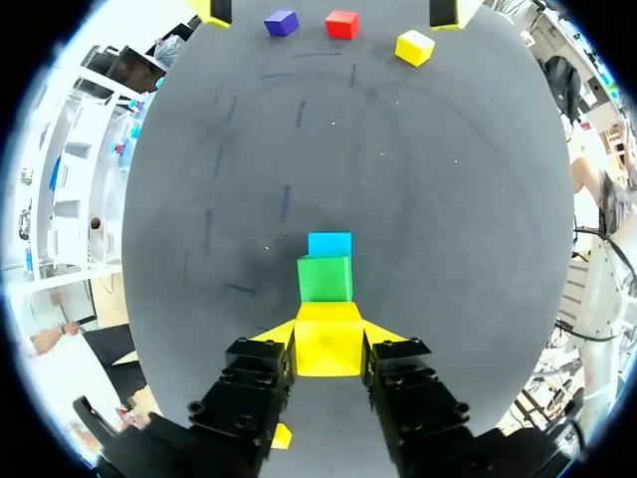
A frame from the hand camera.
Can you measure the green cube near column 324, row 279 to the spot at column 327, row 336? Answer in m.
0.038m
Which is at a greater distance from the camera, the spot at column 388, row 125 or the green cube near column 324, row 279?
the spot at column 388, row 125
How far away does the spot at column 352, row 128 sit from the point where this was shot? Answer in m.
0.169m
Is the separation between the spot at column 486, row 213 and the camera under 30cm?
yes
